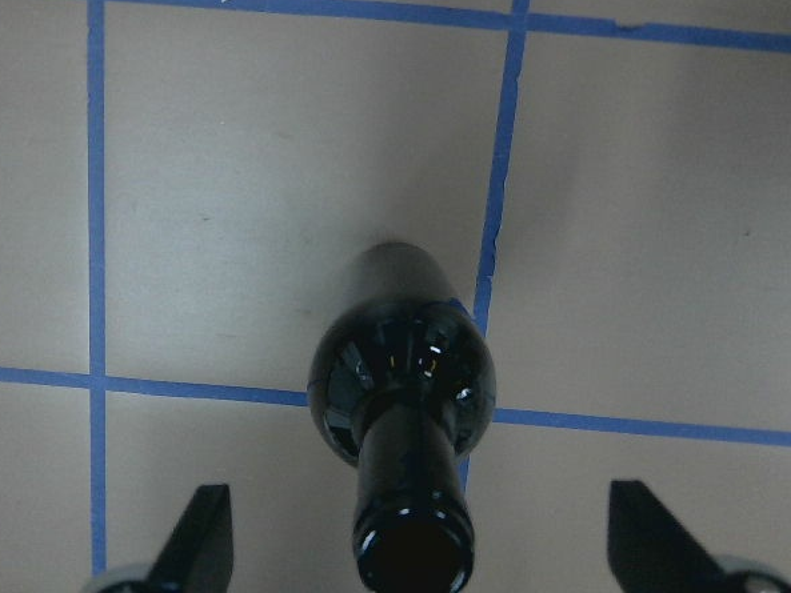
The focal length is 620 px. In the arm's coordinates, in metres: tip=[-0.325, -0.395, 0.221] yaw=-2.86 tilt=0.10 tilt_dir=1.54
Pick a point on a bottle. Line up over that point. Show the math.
Bottle: at (400, 387)
Where the gripper would land: (415, 496)
Gap right in the picture ≈ -0.003 m
Gap up in the picture ≈ 0.010 m
Picture right, in the arm's axes = (cos(yaw), sin(yaw)) = (cos(-2.86), sin(-2.86)) = (-0.961, -0.278)
Picture up, in the arm's axes = (-sin(yaw), cos(yaw)) = (0.278, -0.961)
Move = gap right * picture right + gap up * picture up = -0.003 * (-0.961, -0.278) + 0.010 * (0.278, -0.961) = (0.006, -0.009) m
Goal = tip + move = (-0.325, -0.395) + (0.006, -0.009) = (-0.319, -0.404) m
Distance to move = sqrt(0.006^2 + (-0.009)^2) = 0.011 m
Lined up to begin with (within 0.02 m)? 0.011 < 0.02, so yes
